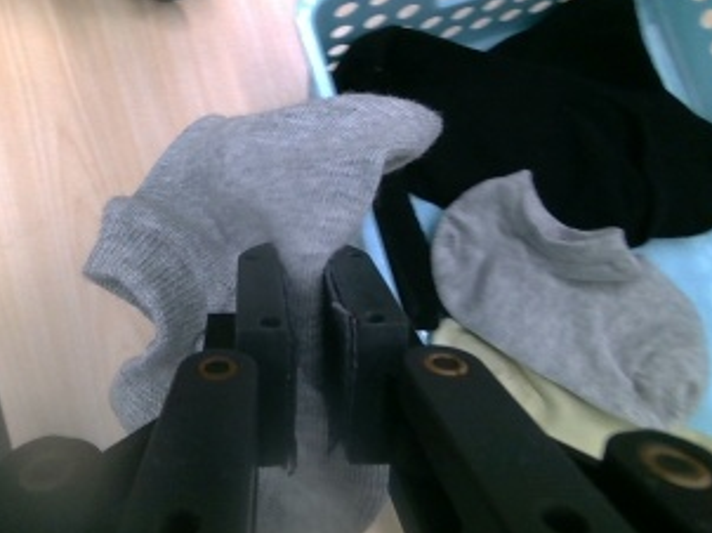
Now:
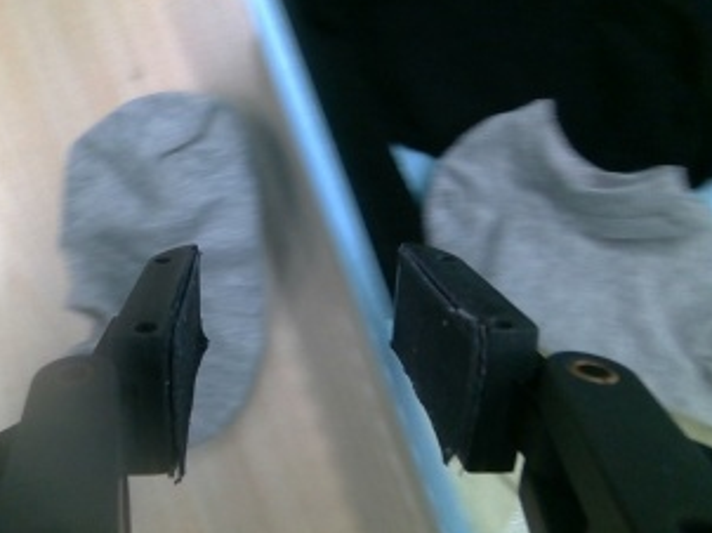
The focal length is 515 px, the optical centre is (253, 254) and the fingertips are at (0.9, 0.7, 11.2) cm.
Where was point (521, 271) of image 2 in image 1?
[502, 299]
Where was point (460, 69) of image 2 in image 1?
[466, 141]
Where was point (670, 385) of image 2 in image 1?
[611, 394]
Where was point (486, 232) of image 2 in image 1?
[477, 267]
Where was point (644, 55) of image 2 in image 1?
[603, 142]
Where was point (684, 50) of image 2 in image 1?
[633, 140]
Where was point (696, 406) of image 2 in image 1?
[629, 411]
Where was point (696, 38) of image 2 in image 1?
[641, 132]
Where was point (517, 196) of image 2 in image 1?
[502, 242]
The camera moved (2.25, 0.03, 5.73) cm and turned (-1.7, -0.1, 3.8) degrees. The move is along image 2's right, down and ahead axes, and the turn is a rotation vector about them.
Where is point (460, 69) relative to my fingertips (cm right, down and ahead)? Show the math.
Match in image 1: (466, 141)
Lens distortion: small
With the camera's turn undone = (466, 141) rotated by (1.7, 0.1, -3.8) degrees = (460, 111)
Disparity in y = 111 - 69 = 42 px
Pixels from centre = 111 - 254 = -143 px
Depth = (focal length · move down - pixels from centre · move ahead) / disparity = (515 · 0.03 - (-143) · 5.73) / 42 = (15.45 - (-819.39)) / 42 = 834.84 / 42 = 19.9 cm
Right of the camera = (x - centre x) · depth / focal length = (460 - 253) · 19.9 / 515 = 8.0 cm
Down from the camera = (y - centre y) · depth / focal length = (69 - 254) · 19.9 / 515 = -7.1 cm
From the fingertips = (right, down, depth) - fingertips = (8.0, -7.1, 19.9) - (0.9, 0.7, 11.2) = (7.1, -7.8, 8.7) cm
Between the fingers? no
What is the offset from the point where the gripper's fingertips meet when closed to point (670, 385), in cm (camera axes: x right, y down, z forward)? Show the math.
Match in image 1: (611, 394)
Lens distortion: small
With the camera's turn undone = (611, 394) rotated by (1.7, 0.1, -3.8) degrees = (618, 354)
Disparity in x = 618 - 670 = -52 px
Pixels from centre = 618 - 253 = 365 px
Depth = (focal length · move right - pixels from centre · move ahead) / disparity = (515 · 2.25 - 365 · 5.73) / (-52) = (1158.75 - 2091.45) / (-52) = -932.7 / (-52) = 17.9 cm
Right of the camera ≈ 14.7 cm
Down from the camera ≈ 4.6 cm
From the fingertips = (right, down, depth) - fingertips = (14.7, 4.6, 17.9) - (0.9, 0.7, 11.2) = (13.8, 3.9, 6.7) cm
Between the fingers? no
